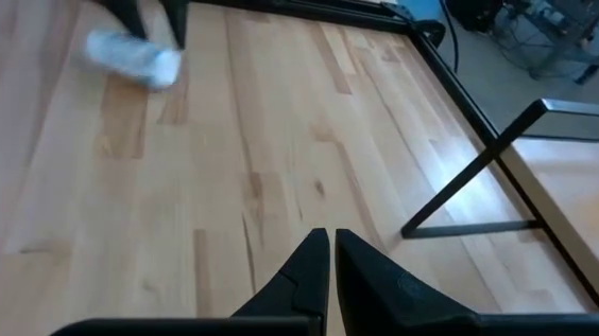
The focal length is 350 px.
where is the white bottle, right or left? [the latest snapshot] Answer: left
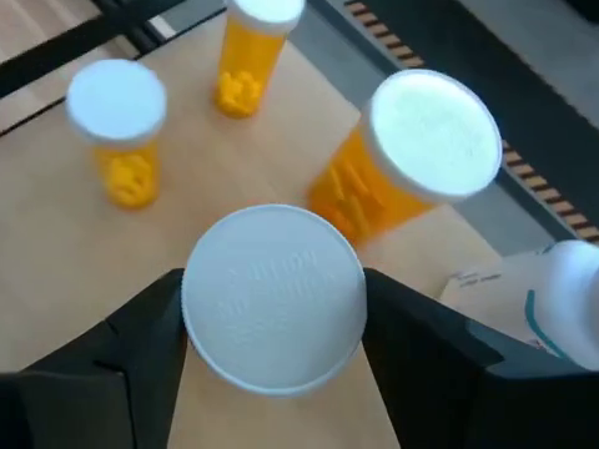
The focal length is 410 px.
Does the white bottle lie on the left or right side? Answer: right
